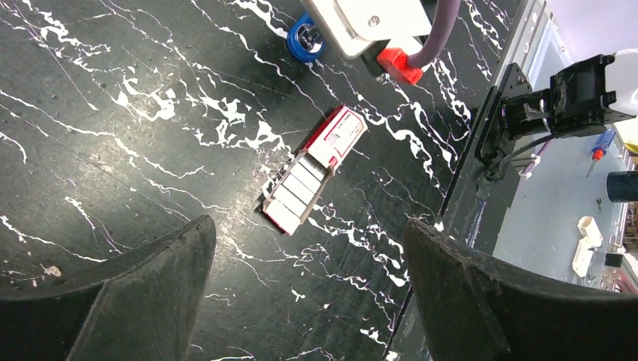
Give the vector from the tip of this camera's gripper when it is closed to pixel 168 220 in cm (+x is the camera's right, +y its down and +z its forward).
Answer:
(-10.8, 1.1, 9.7)

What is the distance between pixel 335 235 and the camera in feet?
1.07

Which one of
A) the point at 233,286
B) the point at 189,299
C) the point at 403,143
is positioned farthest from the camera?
the point at 403,143

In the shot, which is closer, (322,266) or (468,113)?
(322,266)

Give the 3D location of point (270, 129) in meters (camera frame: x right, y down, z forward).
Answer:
(-0.039, -0.049, 0.296)

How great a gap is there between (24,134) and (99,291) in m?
0.20

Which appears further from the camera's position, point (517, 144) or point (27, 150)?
point (517, 144)

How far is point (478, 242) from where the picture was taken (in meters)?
0.45

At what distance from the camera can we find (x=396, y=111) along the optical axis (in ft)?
1.26

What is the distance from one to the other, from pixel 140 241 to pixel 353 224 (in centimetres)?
19.7

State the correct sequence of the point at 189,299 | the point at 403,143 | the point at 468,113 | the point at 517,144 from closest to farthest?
the point at 189,299 → the point at 403,143 → the point at 468,113 → the point at 517,144

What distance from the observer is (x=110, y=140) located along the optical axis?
0.23 meters

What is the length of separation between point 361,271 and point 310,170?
123mm

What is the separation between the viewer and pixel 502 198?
0.49 m

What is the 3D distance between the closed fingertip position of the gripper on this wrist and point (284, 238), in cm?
15.3

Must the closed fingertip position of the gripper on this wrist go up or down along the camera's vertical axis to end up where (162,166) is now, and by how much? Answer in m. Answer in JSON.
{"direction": "up", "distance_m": 0.031}

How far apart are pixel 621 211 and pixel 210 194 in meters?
0.96

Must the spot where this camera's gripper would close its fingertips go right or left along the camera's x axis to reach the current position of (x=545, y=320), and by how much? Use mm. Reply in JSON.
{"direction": "right", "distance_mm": 45}

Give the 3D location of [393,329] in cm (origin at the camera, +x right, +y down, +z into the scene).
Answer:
(8.9, 16.2, 35.8)

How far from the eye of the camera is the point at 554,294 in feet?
0.20

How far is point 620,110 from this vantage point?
14.48 inches

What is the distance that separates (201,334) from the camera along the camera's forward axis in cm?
25.3

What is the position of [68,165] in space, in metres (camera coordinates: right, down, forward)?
(-0.164, -0.012, 0.216)

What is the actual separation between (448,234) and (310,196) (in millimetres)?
223

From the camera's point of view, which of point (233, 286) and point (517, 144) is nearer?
point (233, 286)

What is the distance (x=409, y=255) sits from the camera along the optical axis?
140 millimetres

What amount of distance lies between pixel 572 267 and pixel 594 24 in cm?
45.8
